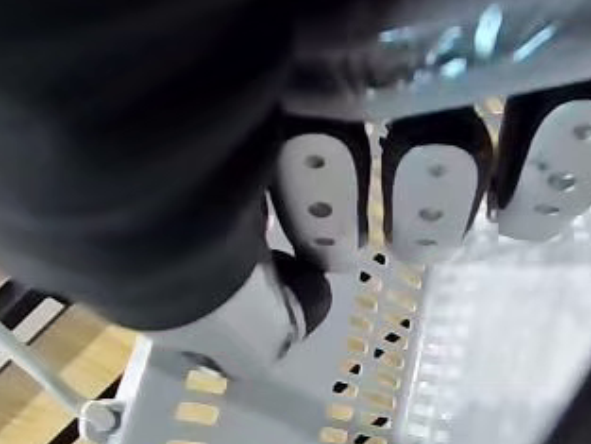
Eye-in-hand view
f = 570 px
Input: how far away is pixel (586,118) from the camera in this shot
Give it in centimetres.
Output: 7.8 cm
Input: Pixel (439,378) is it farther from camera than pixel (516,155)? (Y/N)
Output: Y
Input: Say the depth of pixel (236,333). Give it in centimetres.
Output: 9.8 cm
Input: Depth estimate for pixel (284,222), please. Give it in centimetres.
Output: 10.2 cm
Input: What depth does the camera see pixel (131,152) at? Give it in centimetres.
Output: 5.9 cm
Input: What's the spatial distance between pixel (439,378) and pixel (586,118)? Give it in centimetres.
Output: 25.6 cm
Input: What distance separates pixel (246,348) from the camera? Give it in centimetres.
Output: 10.4 cm
